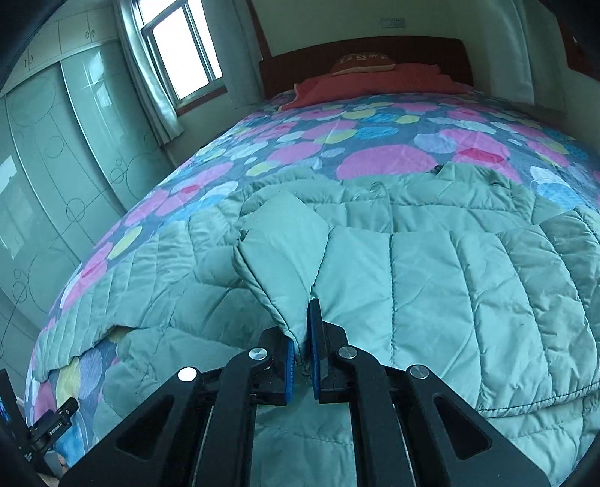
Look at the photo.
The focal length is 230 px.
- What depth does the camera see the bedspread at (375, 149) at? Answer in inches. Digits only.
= 13.9
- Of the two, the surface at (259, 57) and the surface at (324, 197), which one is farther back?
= surface at (259, 57)
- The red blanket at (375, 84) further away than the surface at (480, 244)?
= yes
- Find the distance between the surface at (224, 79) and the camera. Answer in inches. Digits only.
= 45.7
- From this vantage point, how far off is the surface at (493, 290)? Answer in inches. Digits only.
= 4.6
